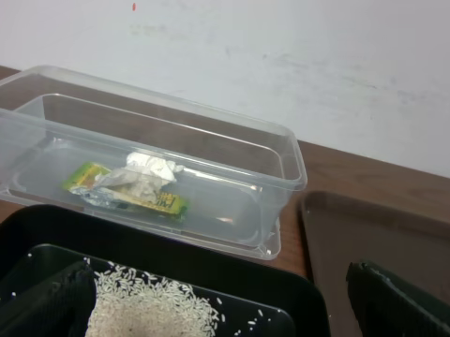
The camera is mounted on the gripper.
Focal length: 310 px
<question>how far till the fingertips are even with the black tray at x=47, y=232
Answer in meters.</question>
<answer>0.151</answer>
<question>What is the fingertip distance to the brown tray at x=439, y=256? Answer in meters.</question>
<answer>0.436</answer>
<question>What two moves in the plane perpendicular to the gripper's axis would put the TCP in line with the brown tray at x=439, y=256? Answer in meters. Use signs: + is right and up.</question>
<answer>0.295, -0.211</answer>
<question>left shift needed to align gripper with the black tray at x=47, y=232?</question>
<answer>Yes</answer>
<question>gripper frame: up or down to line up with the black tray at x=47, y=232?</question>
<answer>down</answer>
